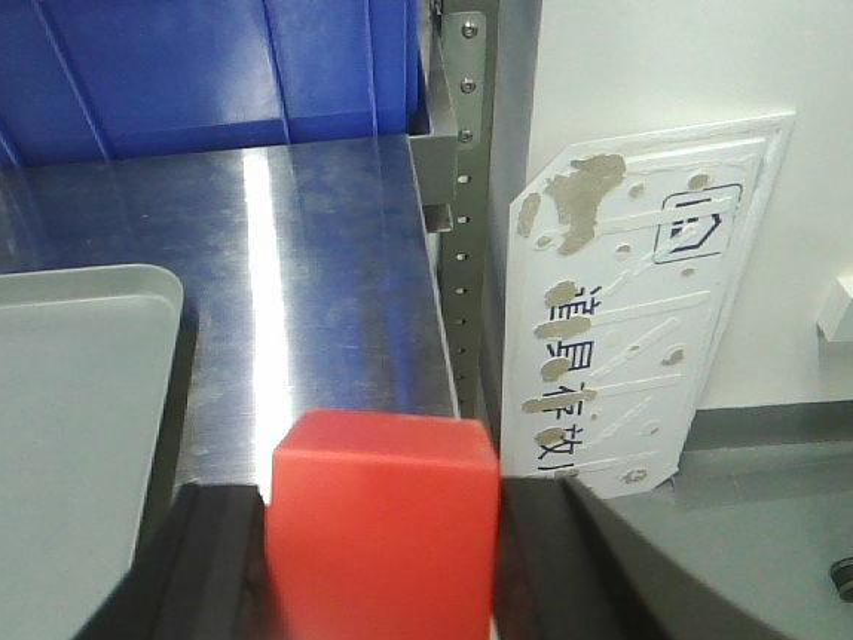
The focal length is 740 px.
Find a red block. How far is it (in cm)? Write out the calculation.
Position in the image: (382, 513)
Edge pixels: (266, 539), (494, 555)
Size in pixels = sqrt((494 - 266)^2 + (555 - 539)^2) = 229 px
Actual size ≈ 3.1 cm
Depth = focal length * actual size / size in pixels = 740 * 3.1 / 229 = 10.0 cm
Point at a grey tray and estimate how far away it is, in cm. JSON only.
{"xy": [36, 371], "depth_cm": 37.3}
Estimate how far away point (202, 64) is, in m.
0.49
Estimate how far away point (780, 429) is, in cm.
120.8
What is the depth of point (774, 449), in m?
1.25
